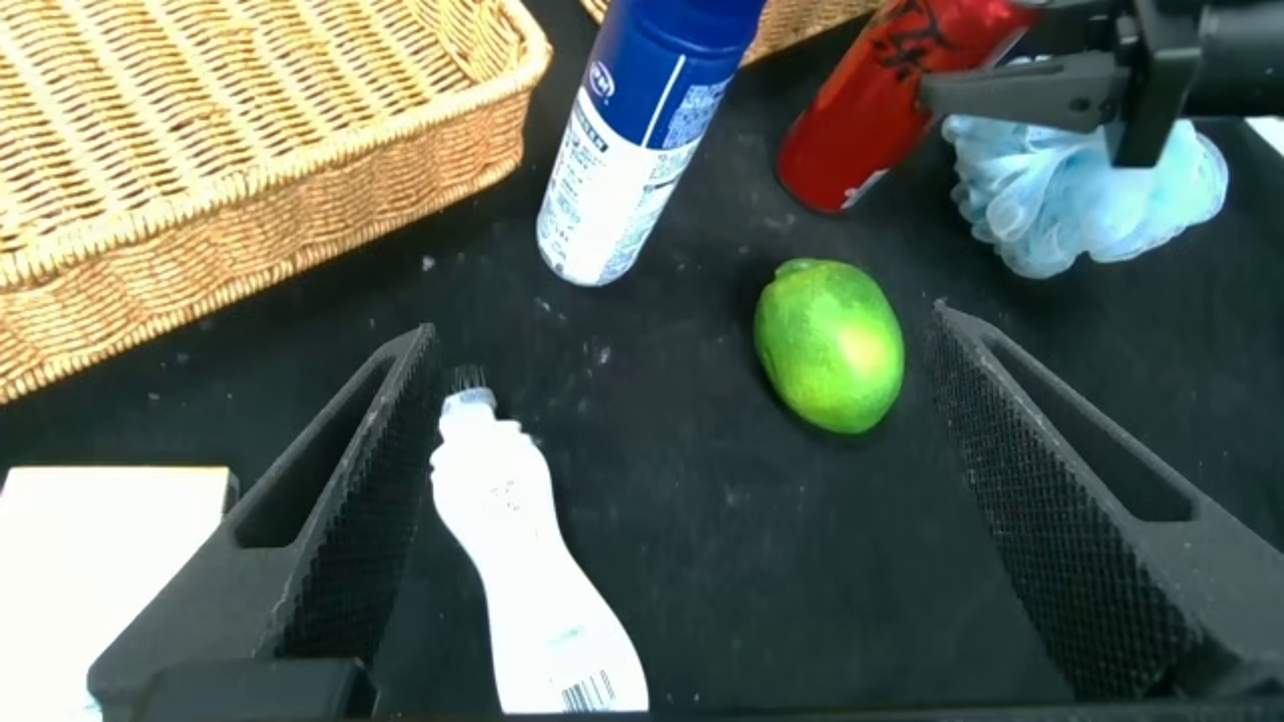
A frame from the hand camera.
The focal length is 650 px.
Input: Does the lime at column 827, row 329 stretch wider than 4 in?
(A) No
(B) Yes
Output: (A) No
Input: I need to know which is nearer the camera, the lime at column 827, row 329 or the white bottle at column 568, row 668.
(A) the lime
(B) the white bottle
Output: (B) the white bottle
